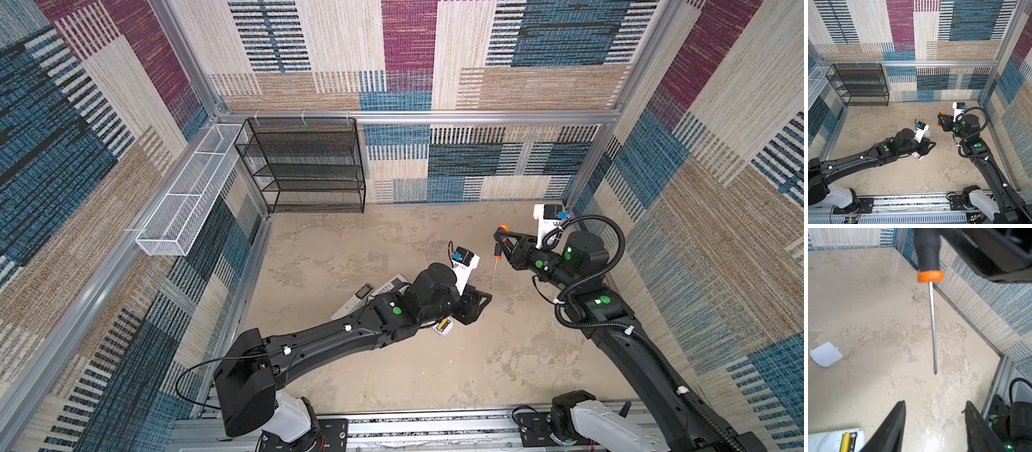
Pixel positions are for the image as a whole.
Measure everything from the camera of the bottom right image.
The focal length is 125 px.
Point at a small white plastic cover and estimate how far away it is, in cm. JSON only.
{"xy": [826, 354], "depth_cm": 27.7}
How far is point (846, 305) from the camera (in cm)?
36.0
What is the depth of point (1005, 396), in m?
0.448
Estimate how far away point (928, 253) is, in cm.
8.0
